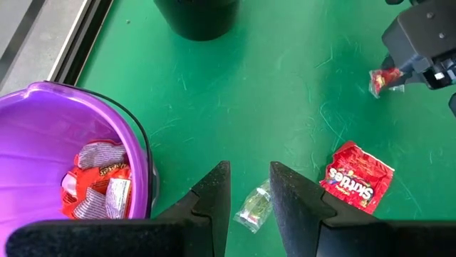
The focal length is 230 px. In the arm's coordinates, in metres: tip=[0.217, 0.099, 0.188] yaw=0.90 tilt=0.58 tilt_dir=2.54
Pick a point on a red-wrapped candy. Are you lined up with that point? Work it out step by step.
Red-wrapped candy: pixel (358, 178)
Spot straight below the gripper: (245, 179)
Gap right in the image ≈ 0.140 m
Gap up in the image ≈ 0.002 m
Image right, in the arm's axes = (cos(yaw), sin(yaw)) = (cos(0.90), sin(0.90)) = (0.622, 0.783)
Image up, in the arm's axes = (-sin(yaw), cos(yaw)) = (-0.783, 0.622)
Move = gap right × image right + gap up × image up = 0.140 × (0.622, 0.783) + 0.002 × (-0.783, 0.622) = (0.086, 0.111) m
Target = tip + move = (0.217, 0.099) + (0.086, 0.111) = (0.303, 0.210) m
Length of the move = √(0.086² + 0.111²) = 0.140 m
Lined up (within 0.02 m)? 0.140 ≥ 0.02, so no
